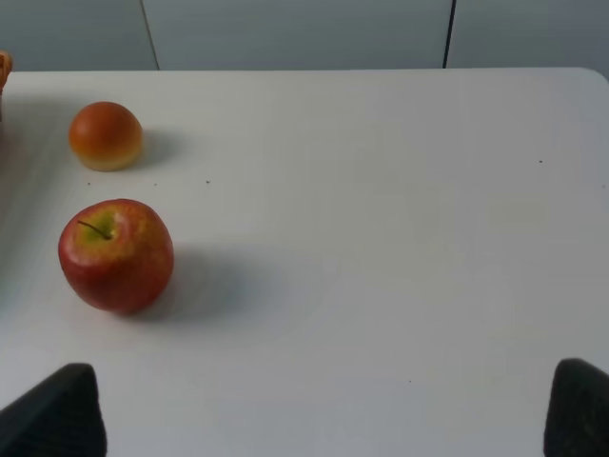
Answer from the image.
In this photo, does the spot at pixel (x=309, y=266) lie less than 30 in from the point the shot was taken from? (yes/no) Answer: yes
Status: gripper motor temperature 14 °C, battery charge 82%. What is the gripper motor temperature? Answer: The gripper motor temperature is 14 °C.
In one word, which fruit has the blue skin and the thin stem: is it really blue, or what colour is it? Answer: Red
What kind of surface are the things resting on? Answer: They are resting on a smooth, plain white tabletop.
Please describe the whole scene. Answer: A red apple with a thin stem sits on the left of a white table, with a smaller round orange-brown item behind it. Part of another object shows at the far left edge, and the rest of the table is mostly empty. Two dark gripper tips show in the bottom corners, and a grey panelled surface is behind the table.
